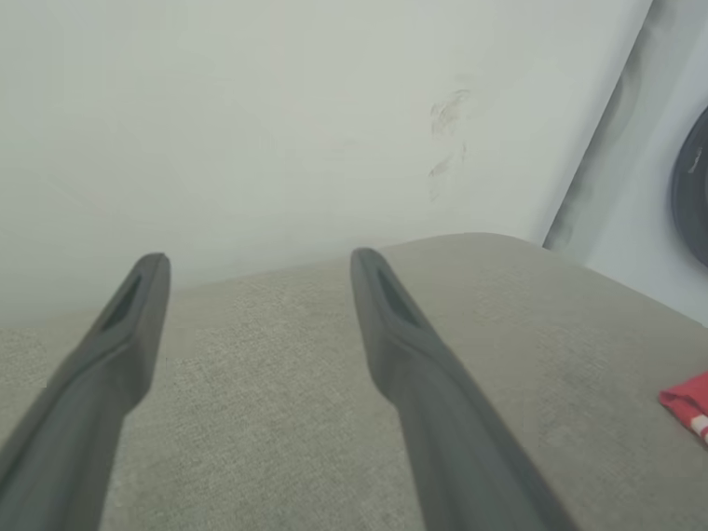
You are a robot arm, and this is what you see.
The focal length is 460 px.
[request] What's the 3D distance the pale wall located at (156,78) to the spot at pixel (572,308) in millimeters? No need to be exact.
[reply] 431 mm
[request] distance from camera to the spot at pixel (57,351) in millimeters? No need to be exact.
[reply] 250 mm
